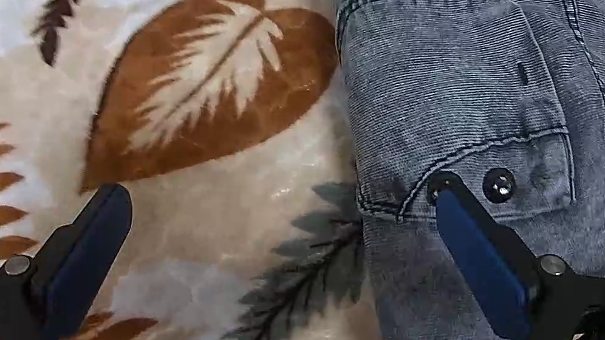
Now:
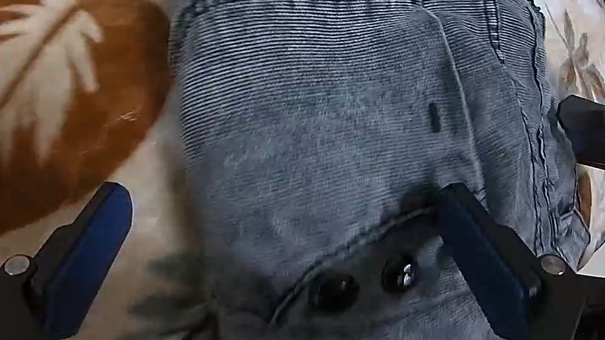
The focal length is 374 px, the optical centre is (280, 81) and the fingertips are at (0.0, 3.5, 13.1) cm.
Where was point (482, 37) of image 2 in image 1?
[560, 19]
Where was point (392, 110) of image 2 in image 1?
[489, 68]
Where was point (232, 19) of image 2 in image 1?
[375, 11]
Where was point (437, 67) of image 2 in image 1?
[521, 39]
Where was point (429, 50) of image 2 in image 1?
[514, 28]
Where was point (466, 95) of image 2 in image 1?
[546, 58]
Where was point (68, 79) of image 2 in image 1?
[260, 62]
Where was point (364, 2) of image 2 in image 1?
out of view
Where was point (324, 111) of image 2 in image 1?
[439, 67]
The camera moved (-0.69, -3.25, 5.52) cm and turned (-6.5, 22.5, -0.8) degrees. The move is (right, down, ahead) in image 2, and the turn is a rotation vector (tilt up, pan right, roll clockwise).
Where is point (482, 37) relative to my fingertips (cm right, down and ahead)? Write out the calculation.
Match in image 1: (560, 19)
Lens distortion: too large to triangulate
Depth by eye ≈ 14.2 cm
Right of the camera ≈ 8.6 cm
Down from the camera ≈ -1.9 cm
Offset = (right, down, depth) − fingertips = (8.6, -1.9, 14.2) − (0.0, 3.5, 13.1) = (8.6, -5.4, 1.1) cm
Between the fingers? no
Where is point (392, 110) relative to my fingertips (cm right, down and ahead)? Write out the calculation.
Match in image 1: (489, 68)
Lens distortion: noticeable, but triangulation still works here
With the camera's turn undone = (489, 68) rotated by (6.5, -22.5, 0.8) degrees = (325, 31)
Shift in y = 31 − 110 = -79 px
Pixels from centre = 31 − 81 = -50 px
Depth = (focal length × move down − pixels from centre × move ahead) / shift = (374 × (-3.25) − (-50) × 5.52) / (-79) = (-1215.5 − (-276)) / (-79) = -939.5 / (-79) = 11.9 cm
Right of the camera ≈ 3.7 cm
Down from the camera ≈ 1.0 cm
Offset = (right, down, depth) − fingertips = (3.7, 1.0, 11.9) − (0.0, 3.5, 13.1) = (3.7, -2.5, -1.2) cm
Between the fingers? no
